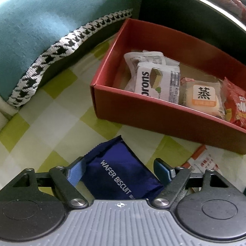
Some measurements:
Guess how far the red box at pixel (168, 121) is from the lens.
Answer: 15.7 centimeters
The white bun pack at pixel (203, 96) is less than 7 centimeters from camera, true? Answer yes or no.
Answer: No
what is distance of the point at (30, 56) to the camera
Answer: 11.9 centimeters
Of the point at (39, 105) and the dark blue wafer biscuit packet at pixel (119, 170), which one is farther from the camera?
Answer: The point at (39, 105)
